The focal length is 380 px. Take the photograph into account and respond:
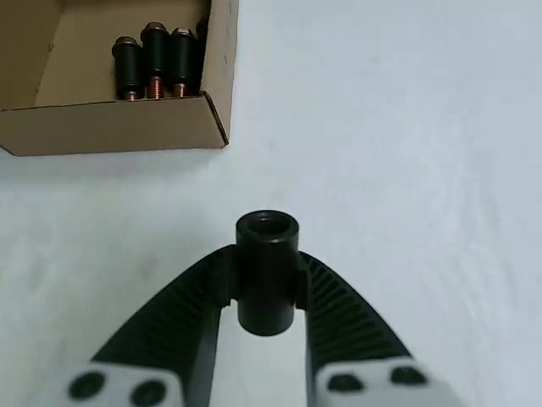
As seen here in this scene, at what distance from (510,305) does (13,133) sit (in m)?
0.301

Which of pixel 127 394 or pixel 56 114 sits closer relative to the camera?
pixel 127 394

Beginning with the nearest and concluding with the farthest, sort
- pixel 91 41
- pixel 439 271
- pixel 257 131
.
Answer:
pixel 439 271
pixel 257 131
pixel 91 41

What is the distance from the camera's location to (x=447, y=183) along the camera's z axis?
0.227m

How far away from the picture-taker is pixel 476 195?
222 millimetres

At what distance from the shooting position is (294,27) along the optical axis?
0.290 meters

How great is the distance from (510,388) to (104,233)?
9.24 inches

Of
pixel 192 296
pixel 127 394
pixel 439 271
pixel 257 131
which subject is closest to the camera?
pixel 127 394

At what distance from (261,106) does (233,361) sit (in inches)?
6.40

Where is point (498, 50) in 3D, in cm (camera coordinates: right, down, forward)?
(15.1, -10.5, 26.2)

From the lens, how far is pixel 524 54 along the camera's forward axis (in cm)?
25.9

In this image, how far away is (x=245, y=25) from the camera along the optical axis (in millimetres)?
296

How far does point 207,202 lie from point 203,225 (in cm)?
1.5

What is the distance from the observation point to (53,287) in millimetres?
225

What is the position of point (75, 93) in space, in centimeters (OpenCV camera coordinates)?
(-15.0, -8.2, 28.5)

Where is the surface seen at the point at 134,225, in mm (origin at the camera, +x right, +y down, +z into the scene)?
(-88, 13, 235)

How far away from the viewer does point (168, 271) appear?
0.221 m

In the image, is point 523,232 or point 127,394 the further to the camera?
point 523,232

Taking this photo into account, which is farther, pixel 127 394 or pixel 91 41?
pixel 91 41

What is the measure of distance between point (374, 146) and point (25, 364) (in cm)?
23.7

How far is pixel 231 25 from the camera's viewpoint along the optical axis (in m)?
0.274

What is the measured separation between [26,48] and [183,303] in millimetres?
278

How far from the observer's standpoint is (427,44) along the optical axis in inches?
10.64
